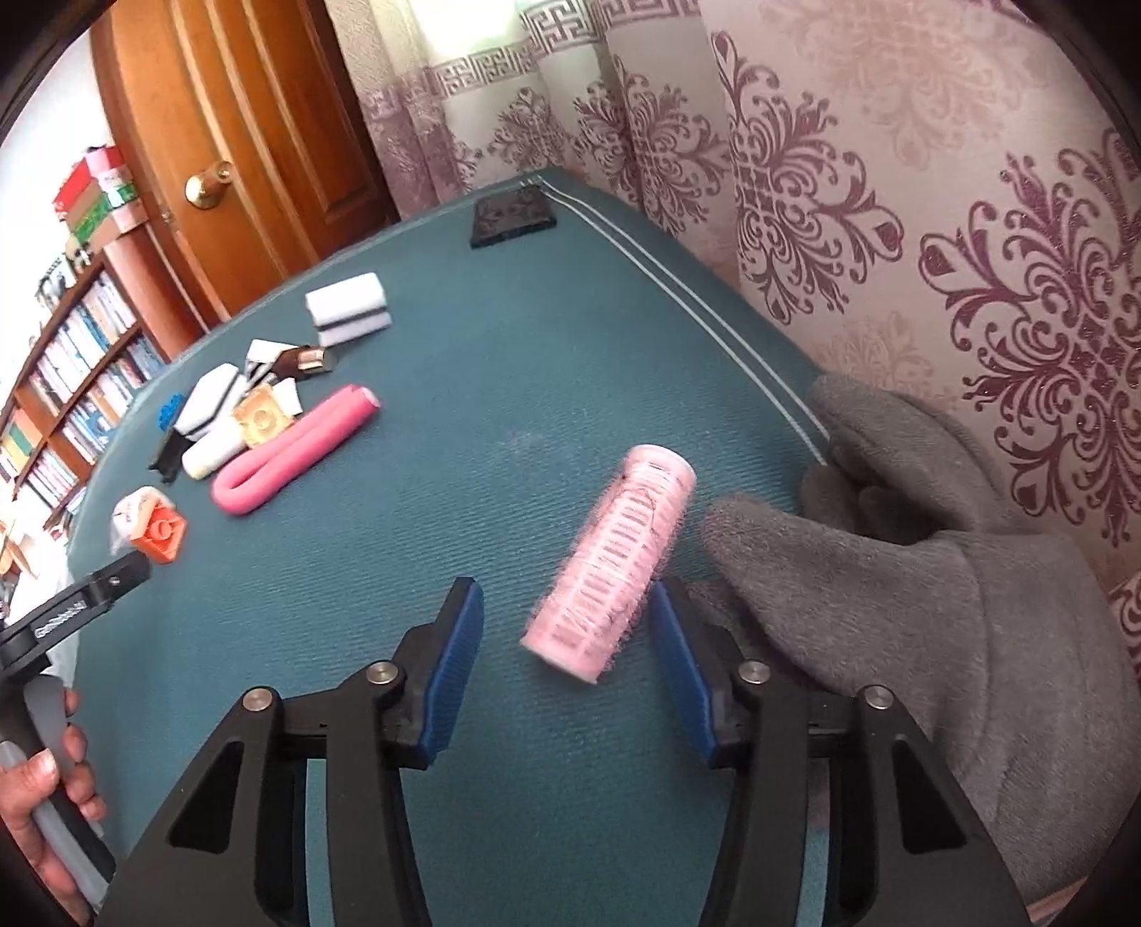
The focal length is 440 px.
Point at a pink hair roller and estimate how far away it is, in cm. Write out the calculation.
Pixel: (612, 557)
Endpoints: (577, 538), (651, 581)
Size in pixels = sqrt((651 - 577)^2 + (581 - 538)^2) = 86 px
True size: about 2.3 cm
Depth = focal length * true size / size in pixels = 440 * 2.3 / 86 = 11.8 cm
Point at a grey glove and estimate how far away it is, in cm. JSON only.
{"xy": [927, 607], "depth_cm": 6.6}
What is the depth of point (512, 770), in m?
0.11
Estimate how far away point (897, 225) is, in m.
0.10
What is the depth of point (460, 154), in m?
0.44
